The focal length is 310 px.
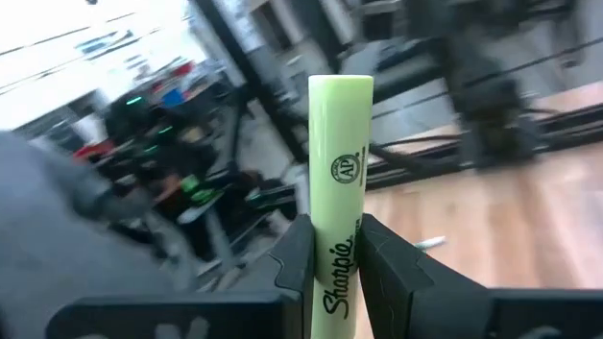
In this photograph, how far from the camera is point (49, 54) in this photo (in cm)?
358.8

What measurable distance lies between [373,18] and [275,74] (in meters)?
0.329

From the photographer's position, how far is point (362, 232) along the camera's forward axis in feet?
0.296

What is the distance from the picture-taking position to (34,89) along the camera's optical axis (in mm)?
3581

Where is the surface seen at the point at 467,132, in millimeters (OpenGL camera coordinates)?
(295, 67, -548)

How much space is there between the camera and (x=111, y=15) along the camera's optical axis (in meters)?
3.737

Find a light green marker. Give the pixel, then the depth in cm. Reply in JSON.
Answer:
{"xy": [339, 170], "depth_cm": 9.1}

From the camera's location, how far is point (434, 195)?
0.549 metres

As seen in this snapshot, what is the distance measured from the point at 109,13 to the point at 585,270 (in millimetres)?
4720

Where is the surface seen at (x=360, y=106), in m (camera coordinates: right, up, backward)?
(0.017, 0.018, -0.089)

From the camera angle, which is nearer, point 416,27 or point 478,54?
point 416,27

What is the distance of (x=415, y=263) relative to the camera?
6.9cm

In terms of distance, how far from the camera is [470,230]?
45.4 cm

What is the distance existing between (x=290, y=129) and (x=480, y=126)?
0.342m

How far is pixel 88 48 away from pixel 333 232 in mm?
4671

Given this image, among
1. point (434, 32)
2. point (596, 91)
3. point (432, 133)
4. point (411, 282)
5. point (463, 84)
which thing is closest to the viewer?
point (411, 282)

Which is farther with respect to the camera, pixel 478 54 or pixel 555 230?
pixel 478 54

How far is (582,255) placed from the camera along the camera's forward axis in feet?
1.140
